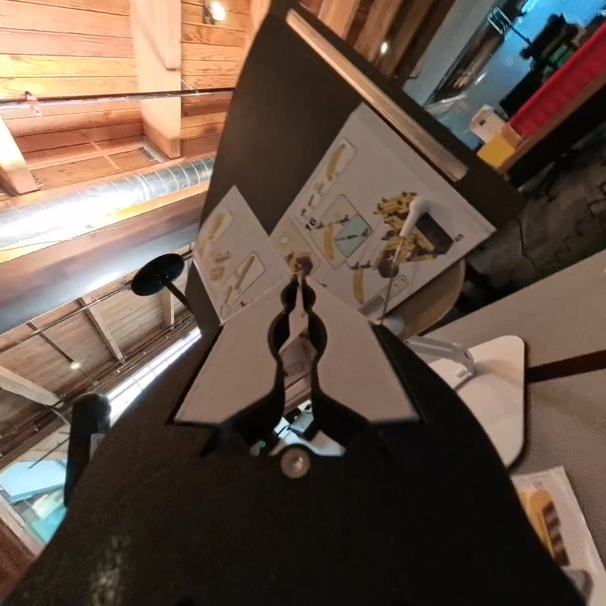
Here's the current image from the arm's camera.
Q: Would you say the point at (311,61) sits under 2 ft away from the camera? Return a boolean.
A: True
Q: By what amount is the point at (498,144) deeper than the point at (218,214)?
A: The point at (498,144) sits 2.6 ft further back.
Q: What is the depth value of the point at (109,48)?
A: Depth: 6.5 ft.
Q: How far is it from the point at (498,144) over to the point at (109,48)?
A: Roughly 9.2 ft in a straight line.
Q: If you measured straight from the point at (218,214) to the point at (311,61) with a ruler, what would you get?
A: Close to 0.6 ft.
